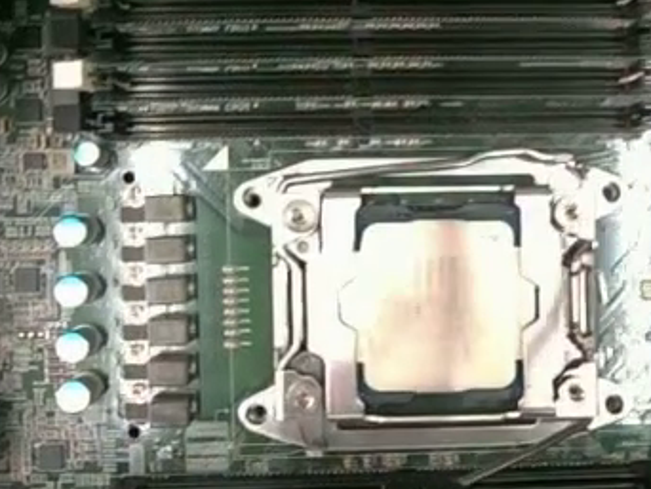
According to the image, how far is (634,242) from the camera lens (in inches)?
7.72

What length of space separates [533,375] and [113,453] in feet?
0.363

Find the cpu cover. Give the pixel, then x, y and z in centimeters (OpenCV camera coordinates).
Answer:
(315, 311), at (-0.2, 1.7, 19.3)

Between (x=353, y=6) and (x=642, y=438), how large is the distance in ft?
0.451

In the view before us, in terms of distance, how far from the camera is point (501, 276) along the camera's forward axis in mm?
190

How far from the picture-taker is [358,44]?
19.4 cm

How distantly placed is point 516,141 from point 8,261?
0.445 ft

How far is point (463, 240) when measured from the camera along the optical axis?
0.621 ft

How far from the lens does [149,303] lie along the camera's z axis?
0.193m

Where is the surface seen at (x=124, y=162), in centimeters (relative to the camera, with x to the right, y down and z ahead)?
(-5.2, -2.1, 19.9)

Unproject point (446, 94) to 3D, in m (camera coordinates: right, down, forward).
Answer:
(0.032, -0.039, 0.195)

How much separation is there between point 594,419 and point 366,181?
0.286 ft

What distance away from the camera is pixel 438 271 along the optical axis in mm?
190

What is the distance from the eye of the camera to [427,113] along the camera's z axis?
0.194 metres

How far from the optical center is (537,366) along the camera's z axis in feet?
0.627
